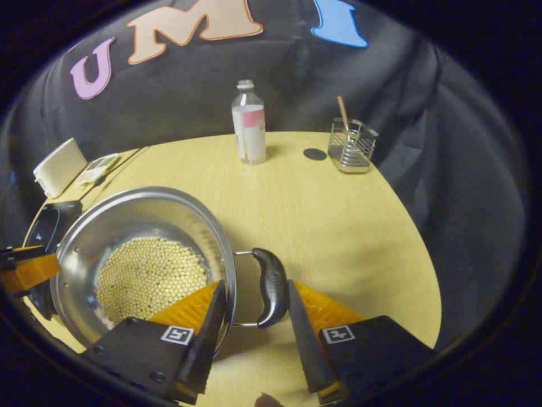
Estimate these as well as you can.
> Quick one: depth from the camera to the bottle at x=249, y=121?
The bottle at x=249, y=121 sits about 28.9cm away.
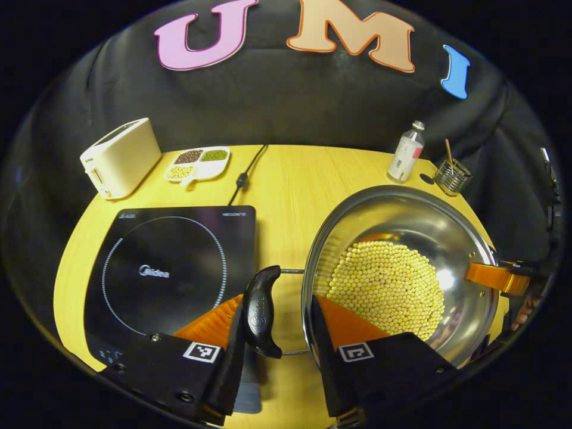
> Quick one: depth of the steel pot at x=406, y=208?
The steel pot at x=406, y=208 sits about 19.8cm away.
